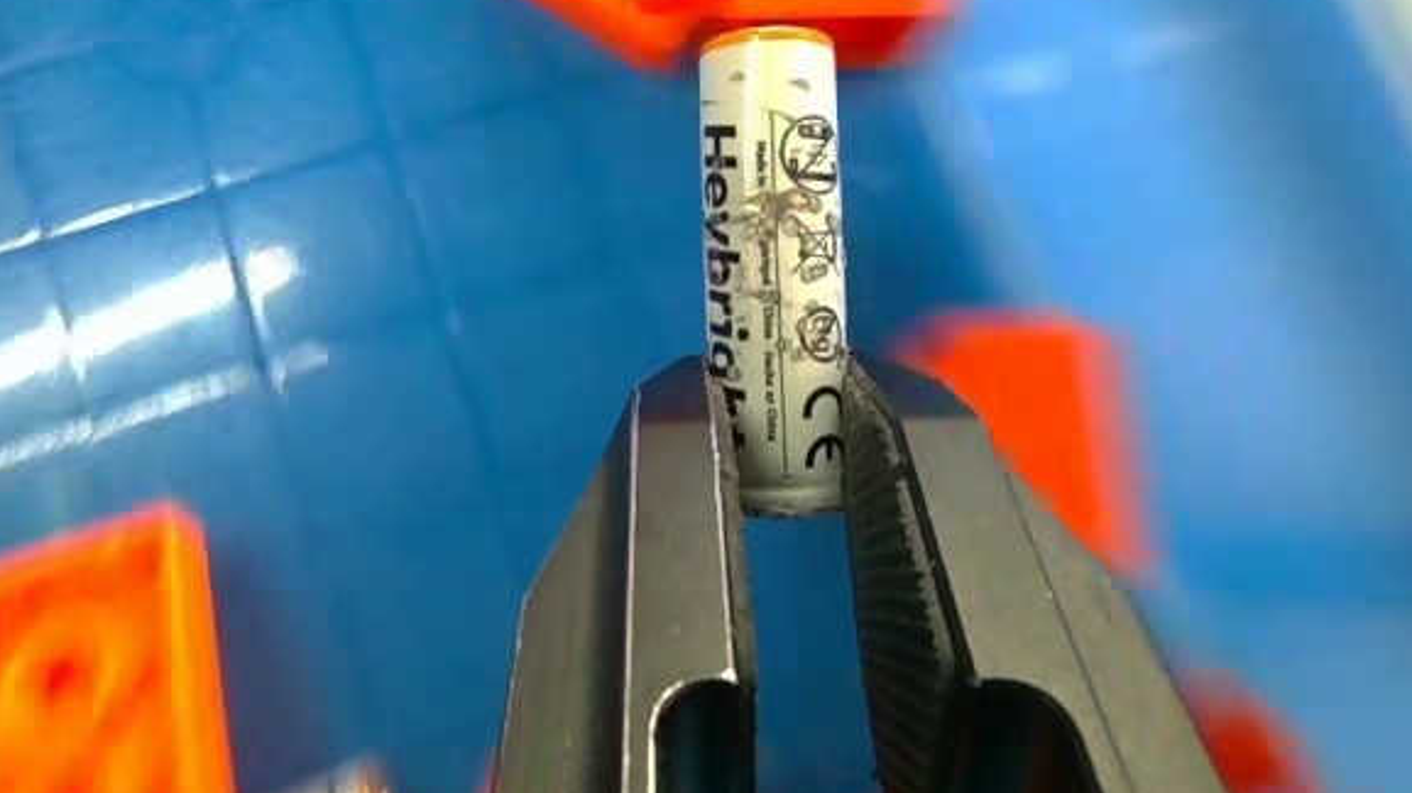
the silver-grey battery breadth	1.4 centimetres
length (the silver-grey battery)	4.8 centimetres
